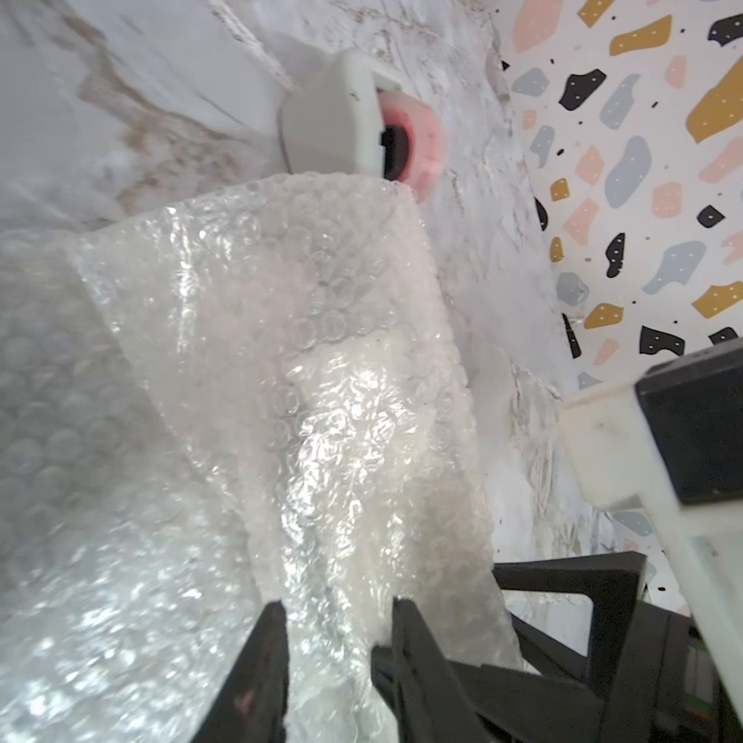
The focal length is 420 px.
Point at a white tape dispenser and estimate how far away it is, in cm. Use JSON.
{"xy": [330, 116], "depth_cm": 19.3}
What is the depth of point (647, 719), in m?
0.10
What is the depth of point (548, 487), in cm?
36.6
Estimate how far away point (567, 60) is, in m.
0.45
